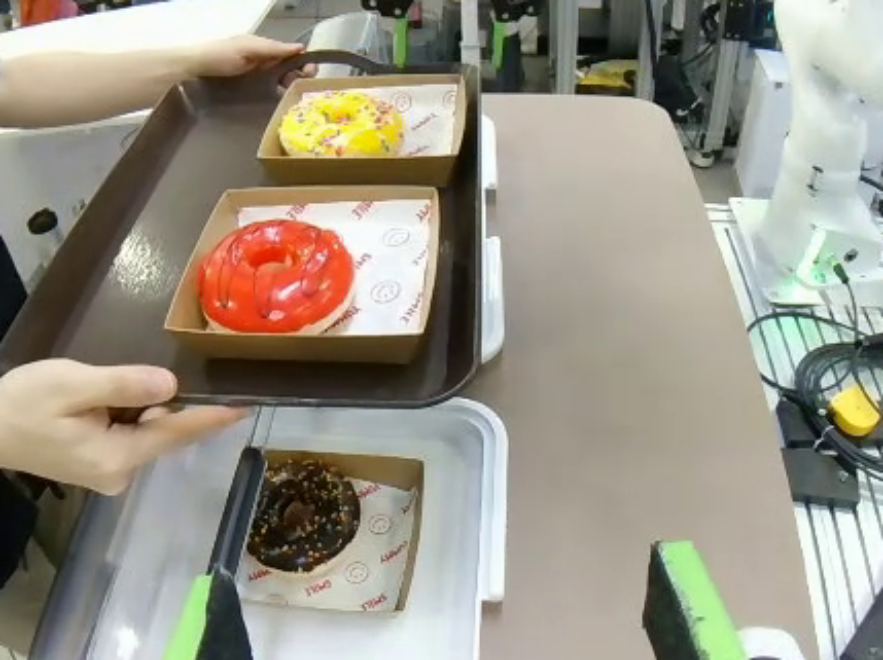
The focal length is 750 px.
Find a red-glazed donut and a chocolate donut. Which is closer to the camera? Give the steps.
Red-glazed donut: at (278, 278), depth ≈ 41.2 cm
Chocolate donut: at (309, 515), depth ≈ 54.7 cm
Compare the depths: 41.2 < 54.7
Closer: red-glazed donut
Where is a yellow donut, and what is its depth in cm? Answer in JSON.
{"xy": [336, 124], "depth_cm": 52.4}
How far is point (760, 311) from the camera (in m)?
0.892
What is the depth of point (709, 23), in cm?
210.8
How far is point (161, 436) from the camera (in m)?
0.391
